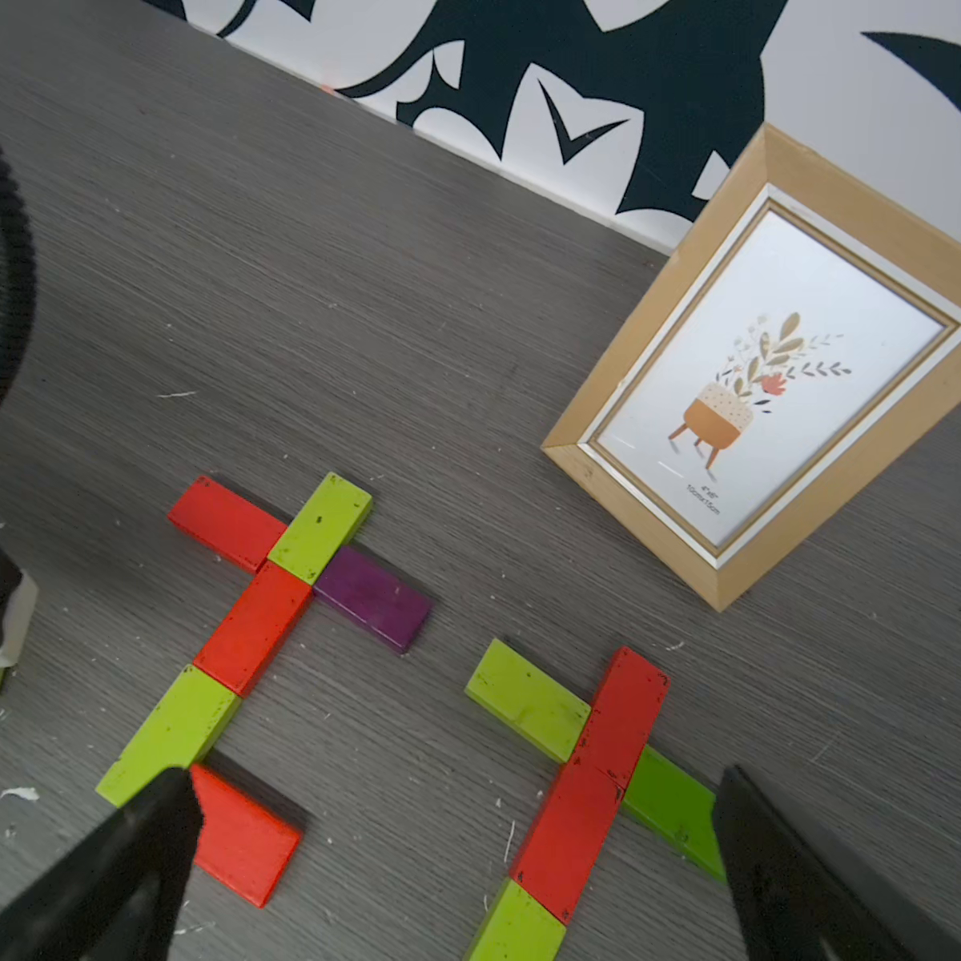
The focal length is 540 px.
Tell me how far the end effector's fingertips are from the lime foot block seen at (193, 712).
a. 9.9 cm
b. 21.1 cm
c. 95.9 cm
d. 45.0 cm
b.
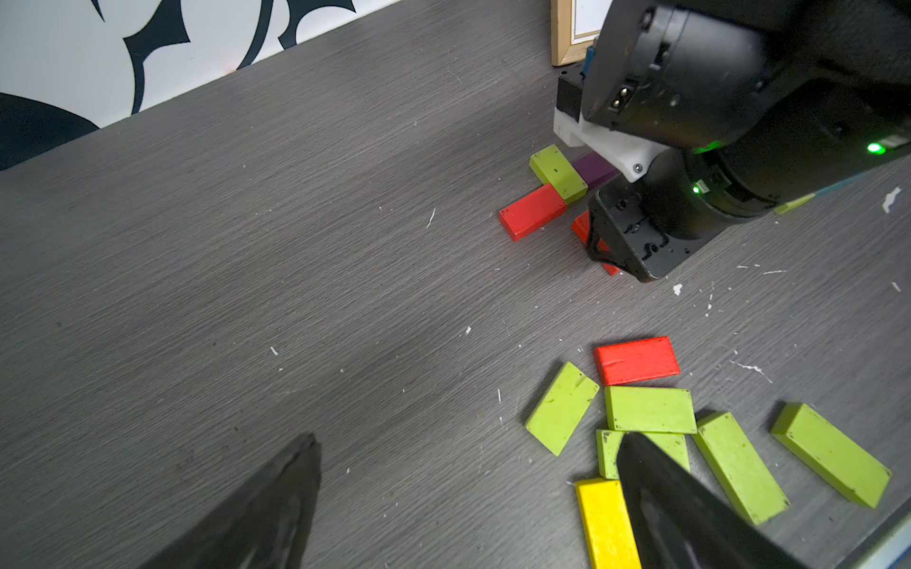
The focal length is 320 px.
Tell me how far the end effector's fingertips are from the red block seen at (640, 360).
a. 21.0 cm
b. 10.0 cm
a.
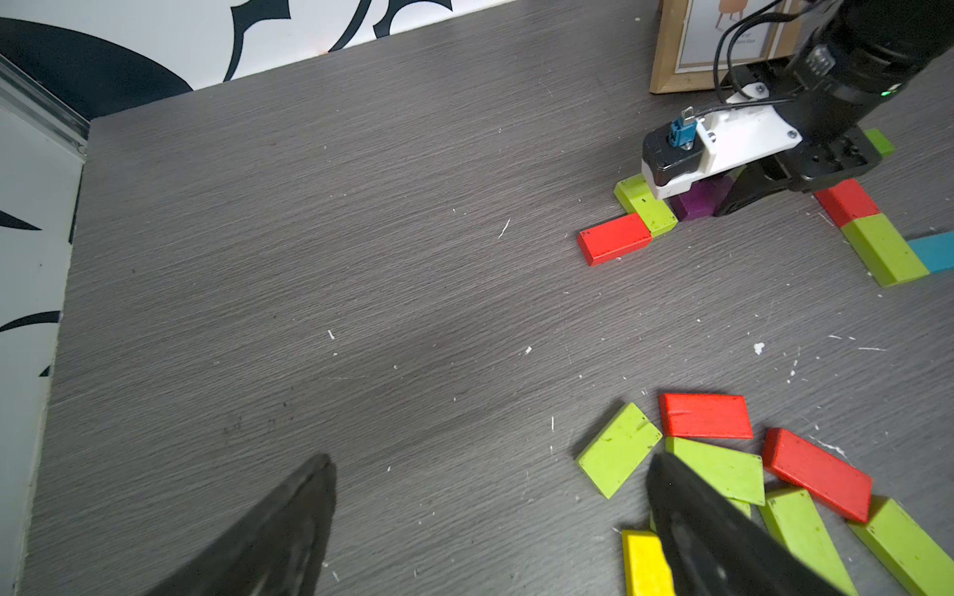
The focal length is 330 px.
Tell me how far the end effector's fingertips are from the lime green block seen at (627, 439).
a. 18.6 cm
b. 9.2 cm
a.
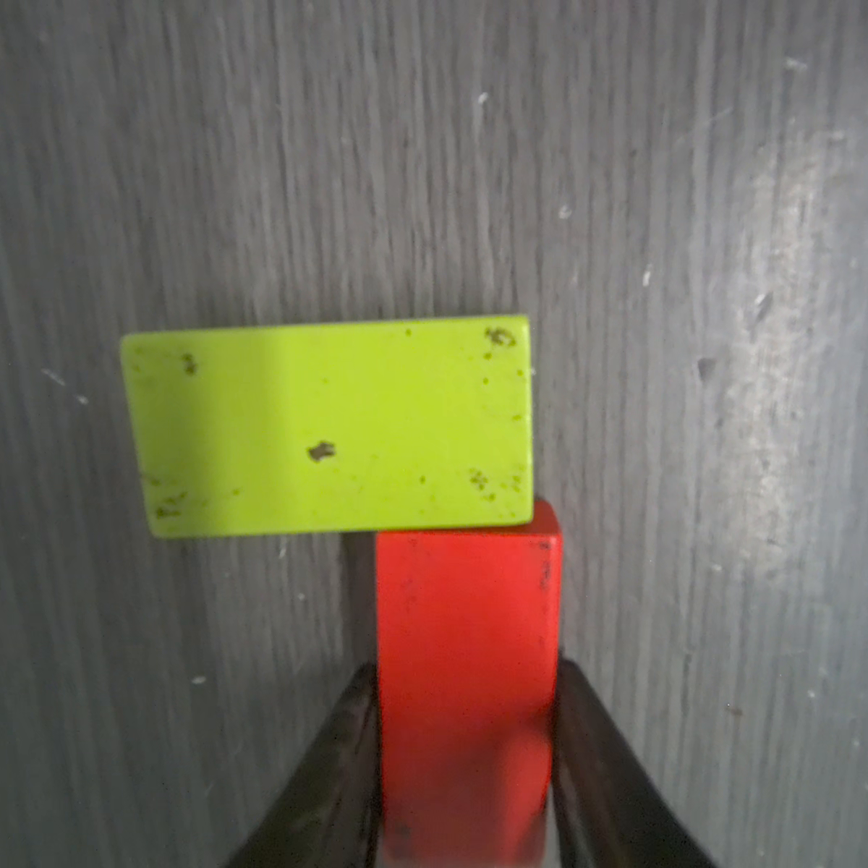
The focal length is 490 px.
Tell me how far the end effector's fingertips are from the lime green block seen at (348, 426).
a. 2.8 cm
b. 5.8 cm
b.
